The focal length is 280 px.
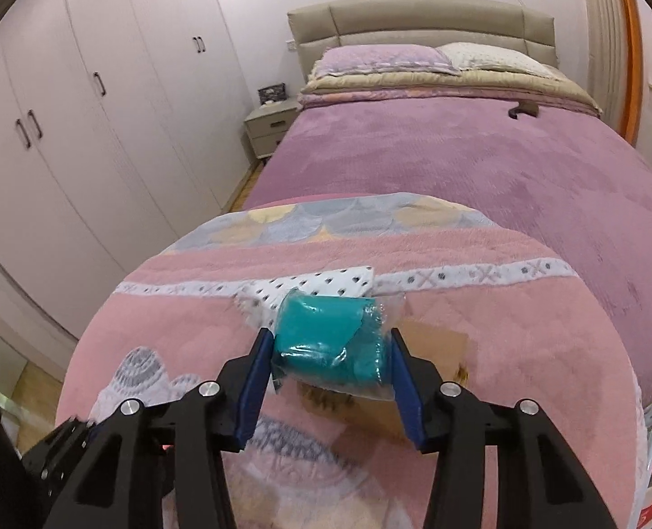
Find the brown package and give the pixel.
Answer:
(431, 342)

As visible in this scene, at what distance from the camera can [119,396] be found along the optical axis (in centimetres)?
18.2

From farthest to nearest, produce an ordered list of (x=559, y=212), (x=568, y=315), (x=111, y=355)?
(x=559, y=212) → (x=111, y=355) → (x=568, y=315)

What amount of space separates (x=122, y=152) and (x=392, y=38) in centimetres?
161.4

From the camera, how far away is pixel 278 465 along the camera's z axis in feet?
0.43

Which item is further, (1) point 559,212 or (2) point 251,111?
(2) point 251,111

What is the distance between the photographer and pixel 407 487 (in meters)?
0.11

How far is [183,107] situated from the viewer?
119.6cm

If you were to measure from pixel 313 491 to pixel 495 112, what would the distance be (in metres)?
1.25

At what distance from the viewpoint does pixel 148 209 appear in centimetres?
105.4

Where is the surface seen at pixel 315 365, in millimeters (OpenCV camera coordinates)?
(-4, 40, 104)

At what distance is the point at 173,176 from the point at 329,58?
3.386ft

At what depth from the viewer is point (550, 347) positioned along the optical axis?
0.13 meters

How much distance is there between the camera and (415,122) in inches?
33.33

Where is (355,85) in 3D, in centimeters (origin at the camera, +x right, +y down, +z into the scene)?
(13.1, -83.8, 109.8)

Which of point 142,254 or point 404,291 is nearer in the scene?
point 404,291

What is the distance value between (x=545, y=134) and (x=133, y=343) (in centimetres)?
121.3

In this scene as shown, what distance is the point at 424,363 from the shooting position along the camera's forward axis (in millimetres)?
90
